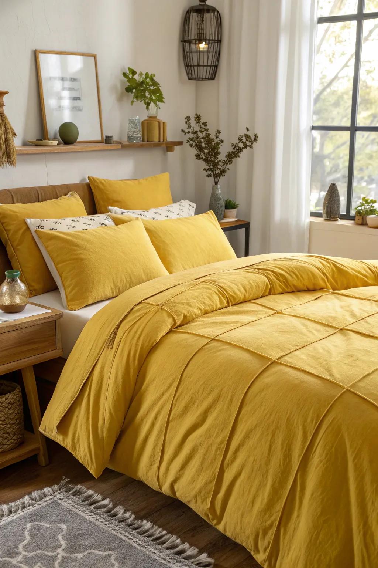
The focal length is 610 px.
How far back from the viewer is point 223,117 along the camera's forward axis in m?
4.39

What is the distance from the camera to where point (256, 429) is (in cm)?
182

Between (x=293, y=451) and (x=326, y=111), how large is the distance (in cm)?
317

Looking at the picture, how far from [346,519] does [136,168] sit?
2871 millimetres

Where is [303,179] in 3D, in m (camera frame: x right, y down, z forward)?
(0.78, -0.71, 4.13)

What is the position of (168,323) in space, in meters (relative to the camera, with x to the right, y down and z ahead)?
(-0.08, 0.14, 2.19)

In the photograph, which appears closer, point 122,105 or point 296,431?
point 296,431

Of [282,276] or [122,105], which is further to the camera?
[122,105]

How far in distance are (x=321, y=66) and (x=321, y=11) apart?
37cm

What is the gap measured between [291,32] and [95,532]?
330cm

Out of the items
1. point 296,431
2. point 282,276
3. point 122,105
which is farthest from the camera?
point 122,105

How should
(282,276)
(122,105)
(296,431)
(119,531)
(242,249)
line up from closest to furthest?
(296,431), (119,531), (282,276), (122,105), (242,249)

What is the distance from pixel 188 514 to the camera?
2.18 meters

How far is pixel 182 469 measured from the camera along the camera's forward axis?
2.00 metres

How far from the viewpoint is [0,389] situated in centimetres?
261

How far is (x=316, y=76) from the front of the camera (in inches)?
170

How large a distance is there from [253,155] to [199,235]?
131cm

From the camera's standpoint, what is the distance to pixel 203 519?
2.11 m

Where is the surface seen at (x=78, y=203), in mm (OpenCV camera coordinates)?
(-584, -421, 3189)

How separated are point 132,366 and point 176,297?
312 millimetres

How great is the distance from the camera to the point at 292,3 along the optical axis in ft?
13.0

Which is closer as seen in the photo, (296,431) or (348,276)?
(296,431)

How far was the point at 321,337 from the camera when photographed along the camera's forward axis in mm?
2086
